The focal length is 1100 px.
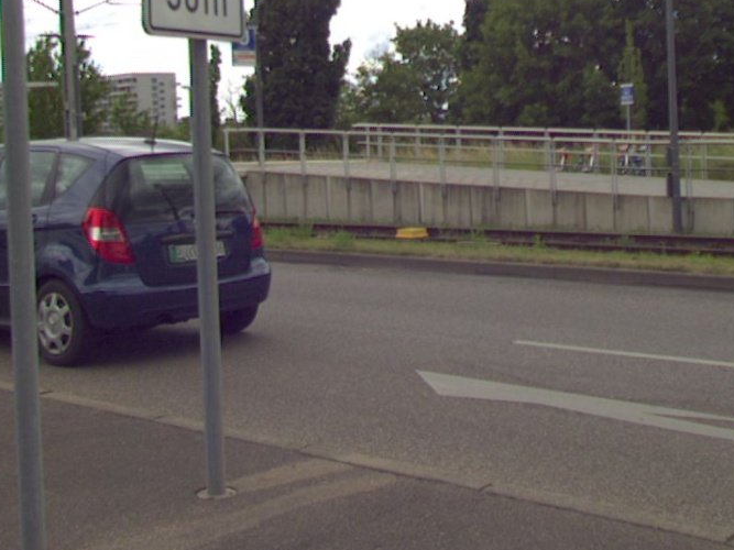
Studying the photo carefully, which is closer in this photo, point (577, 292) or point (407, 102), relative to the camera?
point (577, 292)

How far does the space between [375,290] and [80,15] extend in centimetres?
2623

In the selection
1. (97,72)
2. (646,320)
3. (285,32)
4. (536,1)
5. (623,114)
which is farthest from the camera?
(285,32)

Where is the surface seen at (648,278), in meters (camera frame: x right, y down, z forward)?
(2.84, 0.03, 11.05)

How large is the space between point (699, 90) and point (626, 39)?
15.9ft

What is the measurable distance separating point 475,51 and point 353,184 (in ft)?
125

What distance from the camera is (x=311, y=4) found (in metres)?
55.9

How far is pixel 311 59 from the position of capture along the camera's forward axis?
5669 centimetres

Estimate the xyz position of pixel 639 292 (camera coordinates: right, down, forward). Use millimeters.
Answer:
(2703, 155, 10853)

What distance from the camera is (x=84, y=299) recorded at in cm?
757

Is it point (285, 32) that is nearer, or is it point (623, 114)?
point (623, 114)

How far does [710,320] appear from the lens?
8945mm

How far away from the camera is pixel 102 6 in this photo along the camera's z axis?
104 ft

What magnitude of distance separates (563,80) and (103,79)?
23255 millimetres

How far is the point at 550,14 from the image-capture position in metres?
42.2

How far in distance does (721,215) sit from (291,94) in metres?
40.9

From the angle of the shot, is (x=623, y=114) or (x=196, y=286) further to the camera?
(x=623, y=114)

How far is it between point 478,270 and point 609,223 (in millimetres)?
7125

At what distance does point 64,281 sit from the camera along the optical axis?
24.8 feet

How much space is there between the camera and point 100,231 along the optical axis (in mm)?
7314

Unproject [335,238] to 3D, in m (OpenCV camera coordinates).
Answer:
(-0.20, -0.24, 7.27)

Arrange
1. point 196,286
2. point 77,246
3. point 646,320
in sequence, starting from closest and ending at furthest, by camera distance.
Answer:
point 196,286 → point 77,246 → point 646,320

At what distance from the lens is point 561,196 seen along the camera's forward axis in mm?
19239
